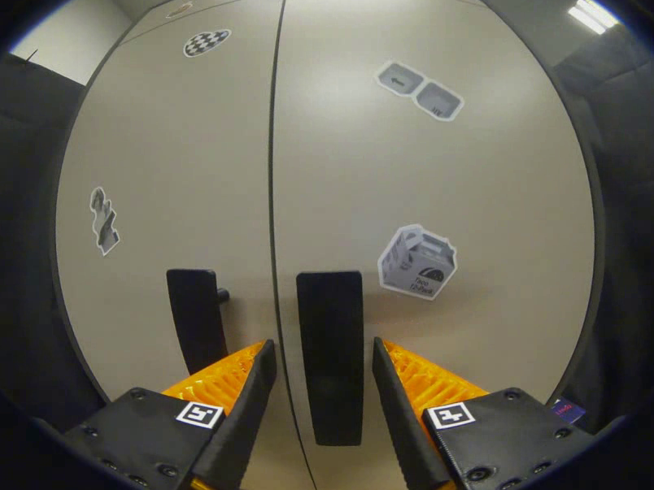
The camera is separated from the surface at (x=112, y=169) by 15.7 cm.
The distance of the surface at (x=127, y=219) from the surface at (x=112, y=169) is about 5.8 cm.
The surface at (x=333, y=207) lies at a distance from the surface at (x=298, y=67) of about 12.2 cm.
